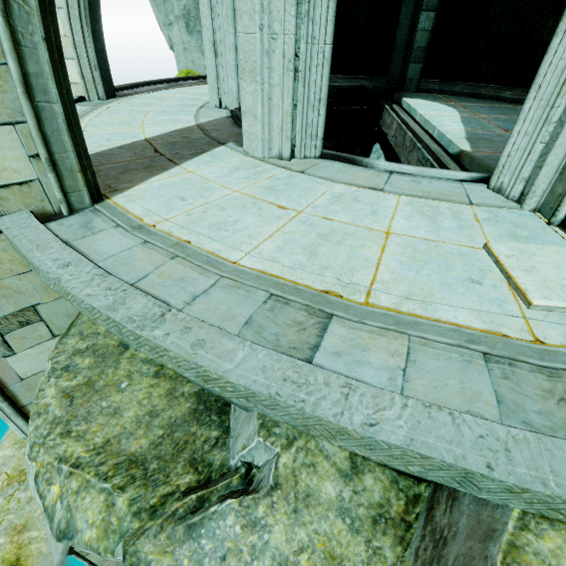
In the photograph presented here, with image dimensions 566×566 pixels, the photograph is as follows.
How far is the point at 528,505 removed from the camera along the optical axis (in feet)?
4.03

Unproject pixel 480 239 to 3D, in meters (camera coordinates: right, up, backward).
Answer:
(1.76, 0.38, -2.85)

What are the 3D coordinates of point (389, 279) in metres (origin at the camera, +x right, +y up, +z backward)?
(0.78, 0.02, -2.34)

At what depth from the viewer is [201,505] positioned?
71.4 inches

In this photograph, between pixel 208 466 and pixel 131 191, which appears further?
pixel 131 191

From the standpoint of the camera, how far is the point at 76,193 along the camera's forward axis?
3013 millimetres

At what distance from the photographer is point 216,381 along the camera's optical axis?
159cm

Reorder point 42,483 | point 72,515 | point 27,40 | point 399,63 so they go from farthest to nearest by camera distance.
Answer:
point 399,63, point 27,40, point 42,483, point 72,515

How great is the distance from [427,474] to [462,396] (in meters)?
0.45

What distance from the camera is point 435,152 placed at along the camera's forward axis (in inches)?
228

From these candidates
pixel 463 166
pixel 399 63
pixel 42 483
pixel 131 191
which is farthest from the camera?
pixel 399 63

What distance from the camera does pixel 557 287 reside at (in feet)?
7.21

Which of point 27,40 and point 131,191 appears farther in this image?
point 131,191

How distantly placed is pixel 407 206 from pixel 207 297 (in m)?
2.35

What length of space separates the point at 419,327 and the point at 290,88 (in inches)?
132

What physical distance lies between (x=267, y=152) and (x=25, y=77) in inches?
104

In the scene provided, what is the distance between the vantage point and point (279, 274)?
7.73 feet

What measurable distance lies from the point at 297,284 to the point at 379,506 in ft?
4.65

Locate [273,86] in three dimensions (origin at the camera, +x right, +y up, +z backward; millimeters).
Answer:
(-113, 2395, -3997)

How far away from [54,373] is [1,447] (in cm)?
1918

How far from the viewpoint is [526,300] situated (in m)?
2.14

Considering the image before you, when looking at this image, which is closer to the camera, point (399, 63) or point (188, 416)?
point (188, 416)

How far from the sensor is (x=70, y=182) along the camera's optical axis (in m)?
2.94
